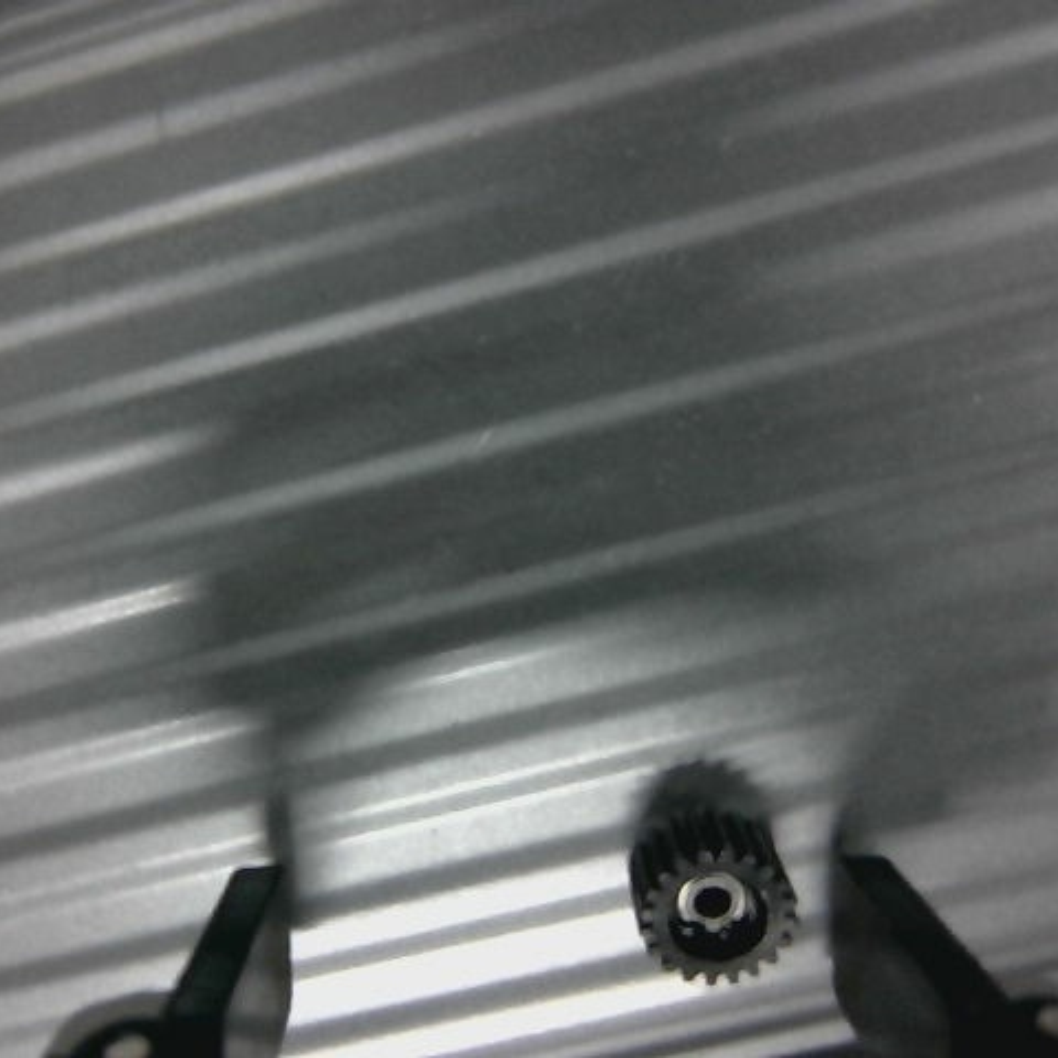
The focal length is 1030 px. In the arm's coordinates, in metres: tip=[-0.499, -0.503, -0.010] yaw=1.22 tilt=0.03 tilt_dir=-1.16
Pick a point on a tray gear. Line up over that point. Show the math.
Tray gear: at (715, 900)
Going straight down, the gripper lands at: (555, 898)
Error right in the picture: about 0.021 m
Error up in the picture: about 0.009 m
Picture right, in the arm's axes = (cos(yaw), sin(yaw)) = (cos(1.22), sin(1.22)) = (0.344, 0.939)
Picture up, in the arm's axes = (-sin(yaw), cos(yaw)) = (-0.939, 0.344)
Move = error right * picture right + error up * picture up = 0.021 * (0.344, 0.939) + 0.009 * (-0.939, 0.344) = (-0.001, 0.023) m
Goal = tip + move = (-0.499, -0.503) + (-0.001, 0.023) = (-0.500, -0.480) m
Length of the move = sqrt((-0.001)^2 + 0.023^2) = 0.023 m
Lined up already (within 0.02 m)? 0.023 >= 0.02, so no
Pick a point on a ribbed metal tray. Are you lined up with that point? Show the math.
Ribbed metal tray: at (435, 333)
Going straight down, the gripper lands at: (555, 898)
Error right in the picture: about -0.015 m
Error up in the picture: about 0.086 m
Picture right, in the arm's axes = (cos(yaw), sin(yaw)) = (cos(1.22), sin(1.22)) = (0.344, 0.939)
Picture up, in the arm's axes = (-sin(yaw), cos(yaw)) = (-0.939, 0.344)
Move = error right * picture right + error up * picture up = -0.015 * (0.344, 0.939) + 0.086 * (-0.939, 0.344) = (-0.086, 0.015) m
Goal = tip + move = (-0.499, -0.503) + (-0.086, 0.015) = (-0.585, -0.488) m
Length of the move = sqrt((-0.086)^2 + 0.015^2) = 0.087 m
Lined up (within 0.02 m)? 0.087 >= 0.02, so no
